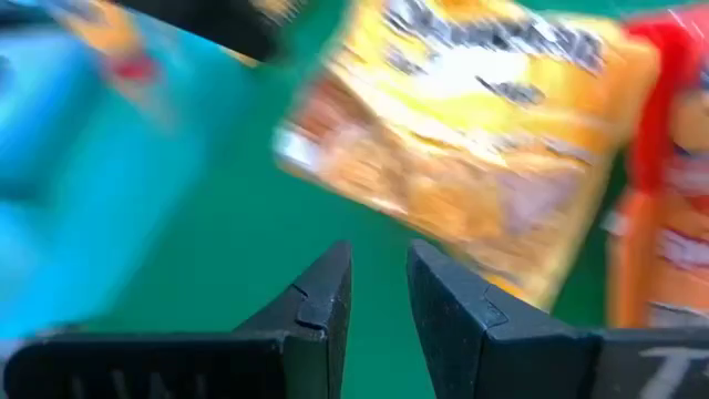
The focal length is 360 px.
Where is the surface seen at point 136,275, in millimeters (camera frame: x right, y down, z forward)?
(-161, 55, 267)

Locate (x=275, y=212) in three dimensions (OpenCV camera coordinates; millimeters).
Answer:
(-48, 7, 220)

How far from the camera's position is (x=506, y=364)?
0.06 meters

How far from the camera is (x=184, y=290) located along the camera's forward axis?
0.24 meters

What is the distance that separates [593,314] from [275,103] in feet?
0.67

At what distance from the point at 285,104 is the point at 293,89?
11 mm

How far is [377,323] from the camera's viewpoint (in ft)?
0.59

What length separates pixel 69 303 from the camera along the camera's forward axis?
272 millimetres

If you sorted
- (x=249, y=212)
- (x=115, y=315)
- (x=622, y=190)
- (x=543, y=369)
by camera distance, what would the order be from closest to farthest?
(x=543, y=369)
(x=622, y=190)
(x=249, y=212)
(x=115, y=315)

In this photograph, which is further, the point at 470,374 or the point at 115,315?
the point at 115,315

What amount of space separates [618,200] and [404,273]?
0.311 feet

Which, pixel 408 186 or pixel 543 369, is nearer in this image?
pixel 543 369

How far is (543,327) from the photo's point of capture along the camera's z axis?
6.1 centimetres

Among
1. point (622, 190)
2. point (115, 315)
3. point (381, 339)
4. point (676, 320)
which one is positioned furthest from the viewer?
point (115, 315)

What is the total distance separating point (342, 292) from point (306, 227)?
13.3 centimetres

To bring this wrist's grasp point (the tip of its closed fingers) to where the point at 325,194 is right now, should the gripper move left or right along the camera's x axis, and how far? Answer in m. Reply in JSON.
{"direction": "left", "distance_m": 0.027}

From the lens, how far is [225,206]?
0.24m

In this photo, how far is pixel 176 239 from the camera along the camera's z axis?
25.5cm

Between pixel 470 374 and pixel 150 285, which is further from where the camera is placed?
pixel 150 285

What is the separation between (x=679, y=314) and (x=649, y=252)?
20 millimetres

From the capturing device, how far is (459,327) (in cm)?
7.2

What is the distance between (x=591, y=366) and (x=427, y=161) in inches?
3.66

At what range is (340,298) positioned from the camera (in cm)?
7.5

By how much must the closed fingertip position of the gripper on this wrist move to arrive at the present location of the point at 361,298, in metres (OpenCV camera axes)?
(-0.007, 0.032, 0.077)

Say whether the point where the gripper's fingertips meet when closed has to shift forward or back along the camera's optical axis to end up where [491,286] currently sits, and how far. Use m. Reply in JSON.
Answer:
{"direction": "back", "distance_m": 0.033}

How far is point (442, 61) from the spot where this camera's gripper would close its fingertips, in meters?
0.08

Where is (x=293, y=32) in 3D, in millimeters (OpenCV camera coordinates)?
(-40, -110, 237)
